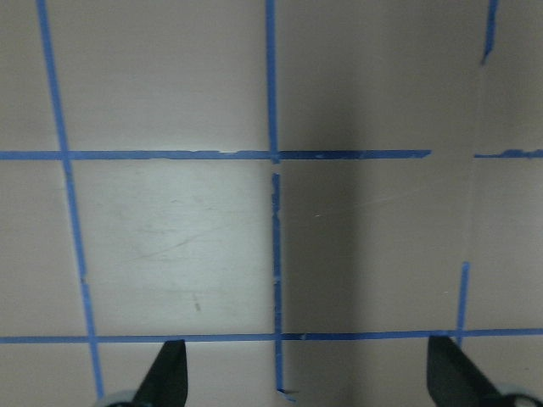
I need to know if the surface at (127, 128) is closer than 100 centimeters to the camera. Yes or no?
yes
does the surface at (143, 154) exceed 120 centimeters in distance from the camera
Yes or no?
no
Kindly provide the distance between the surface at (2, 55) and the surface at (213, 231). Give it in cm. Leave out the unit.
32.2
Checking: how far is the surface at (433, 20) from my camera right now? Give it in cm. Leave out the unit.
42.4
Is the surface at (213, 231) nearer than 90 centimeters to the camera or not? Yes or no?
yes
